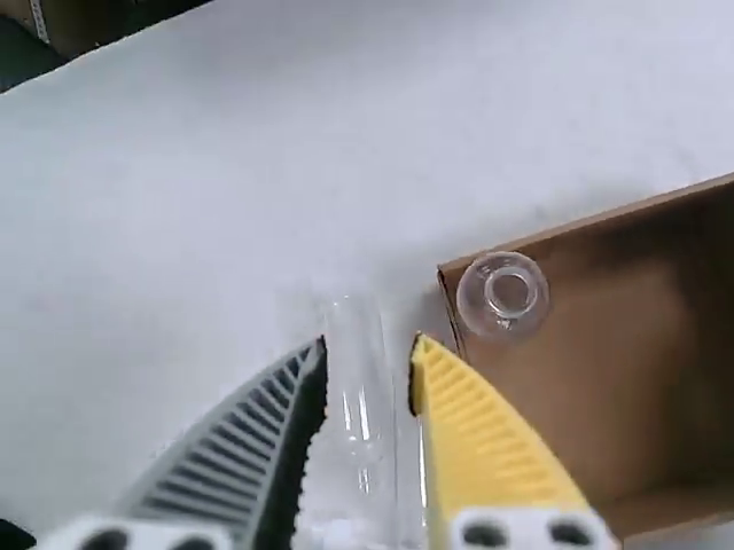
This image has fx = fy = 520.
spatial distance the spot at (180, 376) to the spot at (252, 268) (cm) = 8.2
the spot at (252, 268) camera depth (cm) = 33.7
depth reading for the spot at (518, 124) (cm) = 32.7
Distance (the spot at (226, 419), the spot at (46, 406)) (cm) = 30.9
the spot at (518, 124) distance from the spot at (49, 112) (cm) = 33.0
the spot at (46, 406) distance from viewpoint (cm) = 34.2
closest between the spot at (49, 112) and the spot at (226, 419) = spot at (226, 419)
depth at the spot at (399, 175) (cm) = 33.3
